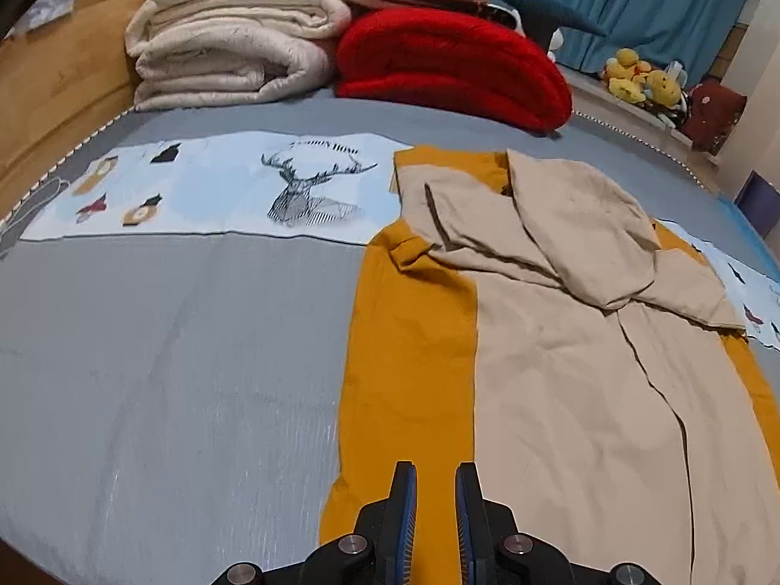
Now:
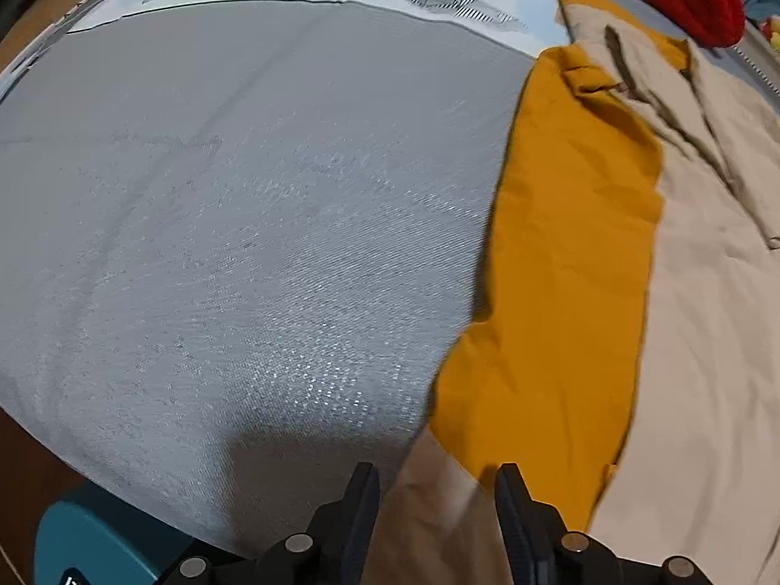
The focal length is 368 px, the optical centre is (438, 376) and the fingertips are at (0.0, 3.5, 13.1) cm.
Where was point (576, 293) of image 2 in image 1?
[407, 439]
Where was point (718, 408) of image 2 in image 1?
[559, 476]
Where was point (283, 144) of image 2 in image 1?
[207, 379]
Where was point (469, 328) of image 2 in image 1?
[334, 483]
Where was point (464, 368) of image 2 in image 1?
[334, 508]
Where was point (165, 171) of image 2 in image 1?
[135, 403]
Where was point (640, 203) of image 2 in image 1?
[456, 347]
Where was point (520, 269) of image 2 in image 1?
[359, 437]
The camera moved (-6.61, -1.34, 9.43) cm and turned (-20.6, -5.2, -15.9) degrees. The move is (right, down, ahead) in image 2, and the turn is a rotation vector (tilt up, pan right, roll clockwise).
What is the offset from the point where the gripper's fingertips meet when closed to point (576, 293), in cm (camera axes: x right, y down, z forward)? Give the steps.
Match in image 1: (407, 439)
Lens distortion: too large to triangulate
Depth ≈ 17.3 cm
Right of the camera ≈ 7.0 cm
Down from the camera ≈ -4.2 cm
Offset = (right, down, depth) - fingertips = (7.0, -4.2, 17.3) - (0.0, 3.5, 13.1) = (7.0, -7.7, 4.2) cm
Between the fingers? no
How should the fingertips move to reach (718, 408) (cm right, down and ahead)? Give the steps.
Match in image 1: (559, 476)
Lens distortion: too large to triangulate
Depth ≈ 18.1 cm
Right of the camera ≈ 17.5 cm
Down from the camera ≈ 2.0 cm
Offset = (right, down, depth) - fingertips = (17.5, 2.0, 18.1) - (0.0, 3.5, 13.1) = (17.5, -1.5, 5.0) cm
Between the fingers? no
